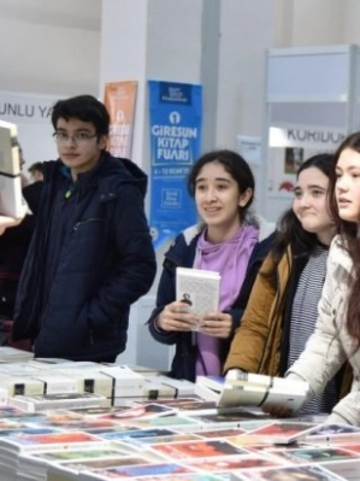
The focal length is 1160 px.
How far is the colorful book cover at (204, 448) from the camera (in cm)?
252.7
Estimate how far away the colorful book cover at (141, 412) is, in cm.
302.1
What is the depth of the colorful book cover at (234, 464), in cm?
239.2
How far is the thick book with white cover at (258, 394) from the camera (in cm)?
299.2
